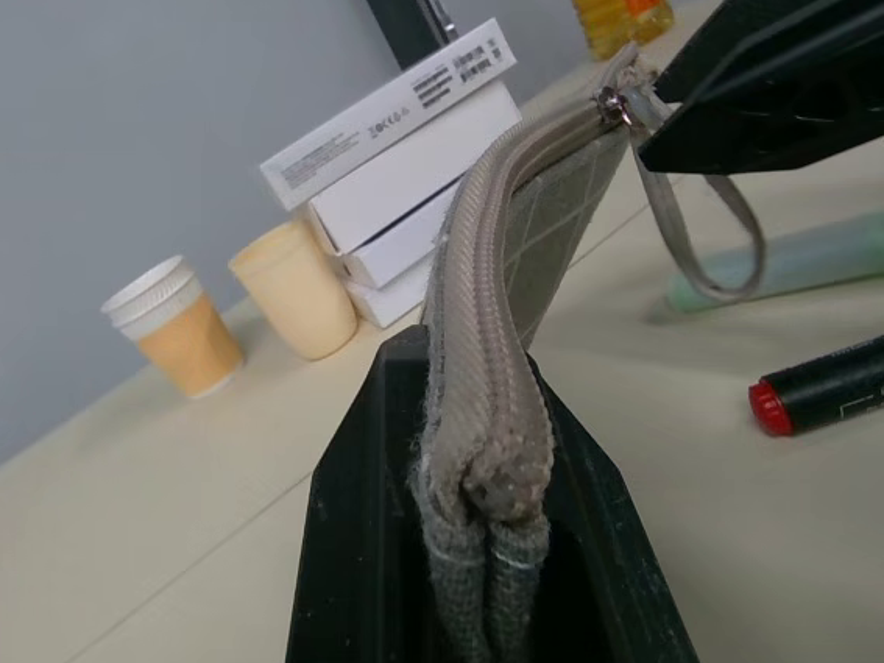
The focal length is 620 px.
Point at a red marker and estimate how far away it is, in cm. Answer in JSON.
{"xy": [822, 384], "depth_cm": 17.9}
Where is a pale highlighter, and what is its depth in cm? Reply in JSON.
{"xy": [783, 262], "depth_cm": 23.7}
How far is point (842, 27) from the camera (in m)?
0.108
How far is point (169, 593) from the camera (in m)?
0.277
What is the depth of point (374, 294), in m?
0.400
